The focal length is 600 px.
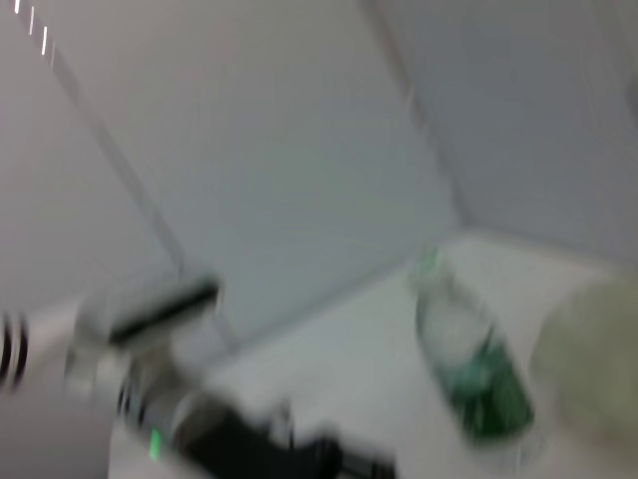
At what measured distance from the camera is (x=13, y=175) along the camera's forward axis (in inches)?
28.63

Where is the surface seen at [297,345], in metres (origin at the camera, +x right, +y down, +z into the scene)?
(-0.037, 0.138, 0.793)

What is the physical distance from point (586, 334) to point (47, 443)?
69.8 cm

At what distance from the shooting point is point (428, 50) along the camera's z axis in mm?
773

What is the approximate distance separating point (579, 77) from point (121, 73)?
1.705ft

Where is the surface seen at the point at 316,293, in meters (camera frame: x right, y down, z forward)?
(-0.014, 0.079, 0.894)

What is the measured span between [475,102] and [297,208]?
27.8 cm

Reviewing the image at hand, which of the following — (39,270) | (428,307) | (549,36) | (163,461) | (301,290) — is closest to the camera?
(428,307)

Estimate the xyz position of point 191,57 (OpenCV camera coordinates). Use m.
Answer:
(-0.168, -0.231, 0.766)

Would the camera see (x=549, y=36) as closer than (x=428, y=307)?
No

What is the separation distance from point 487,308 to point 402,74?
1.213ft

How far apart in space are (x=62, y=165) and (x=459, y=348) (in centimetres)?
55.5

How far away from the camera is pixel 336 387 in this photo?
25.88 inches

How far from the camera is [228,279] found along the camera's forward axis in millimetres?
845

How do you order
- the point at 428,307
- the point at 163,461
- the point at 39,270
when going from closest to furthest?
1. the point at 428,307
2. the point at 163,461
3. the point at 39,270

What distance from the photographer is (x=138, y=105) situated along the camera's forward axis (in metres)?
0.758

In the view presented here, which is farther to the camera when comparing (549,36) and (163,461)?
(163,461)

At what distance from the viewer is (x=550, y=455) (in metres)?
0.445

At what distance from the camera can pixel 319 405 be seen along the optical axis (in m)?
0.640

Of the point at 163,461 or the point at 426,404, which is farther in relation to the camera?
the point at 163,461

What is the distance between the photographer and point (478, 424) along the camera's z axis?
43.0 cm

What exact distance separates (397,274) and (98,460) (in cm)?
49.2

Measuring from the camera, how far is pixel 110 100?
74.6 cm
